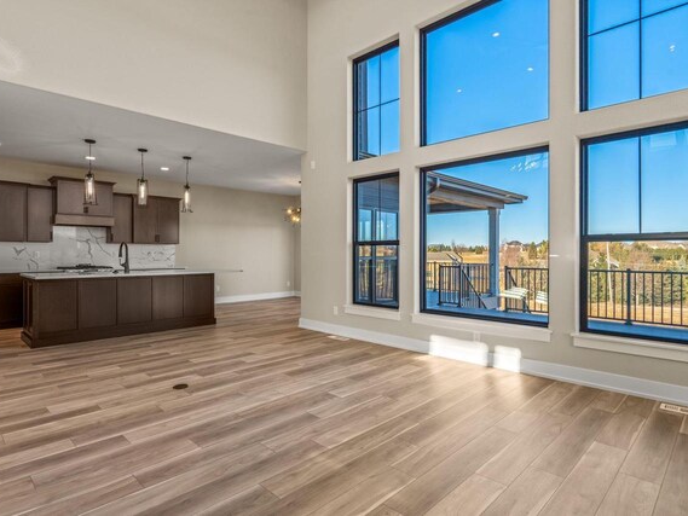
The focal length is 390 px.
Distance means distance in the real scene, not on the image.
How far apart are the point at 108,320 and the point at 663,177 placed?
6.47m

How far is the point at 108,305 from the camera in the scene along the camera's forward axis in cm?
540

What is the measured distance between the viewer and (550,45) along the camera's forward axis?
379 cm

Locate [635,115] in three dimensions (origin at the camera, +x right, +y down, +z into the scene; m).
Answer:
(2.42, -1.18, 3.36)

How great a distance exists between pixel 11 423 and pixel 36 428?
242 mm

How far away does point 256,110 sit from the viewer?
5417 millimetres

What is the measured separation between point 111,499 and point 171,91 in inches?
169

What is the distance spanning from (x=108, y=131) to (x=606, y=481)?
5973 mm

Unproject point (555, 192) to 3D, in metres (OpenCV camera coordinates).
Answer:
(1.98, -0.61, 3.76)

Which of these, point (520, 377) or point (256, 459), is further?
point (520, 377)

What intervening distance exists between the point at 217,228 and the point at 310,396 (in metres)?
6.77

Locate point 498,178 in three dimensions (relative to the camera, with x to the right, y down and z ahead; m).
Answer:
(1.67, -0.86, 4.32)

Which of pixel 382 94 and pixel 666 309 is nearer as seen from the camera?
pixel 666 309

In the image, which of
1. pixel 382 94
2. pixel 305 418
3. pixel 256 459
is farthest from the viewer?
pixel 382 94

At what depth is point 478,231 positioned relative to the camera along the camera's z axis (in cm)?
450

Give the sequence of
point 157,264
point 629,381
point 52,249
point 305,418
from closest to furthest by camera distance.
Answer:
1. point 305,418
2. point 629,381
3. point 52,249
4. point 157,264

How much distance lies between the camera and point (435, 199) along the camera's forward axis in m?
4.90

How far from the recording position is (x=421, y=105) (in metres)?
4.84

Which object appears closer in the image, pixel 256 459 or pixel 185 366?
pixel 256 459

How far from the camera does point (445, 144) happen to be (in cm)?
454

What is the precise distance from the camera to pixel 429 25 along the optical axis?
4724 millimetres

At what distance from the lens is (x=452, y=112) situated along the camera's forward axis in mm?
4627

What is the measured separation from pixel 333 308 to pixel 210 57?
12.2 ft
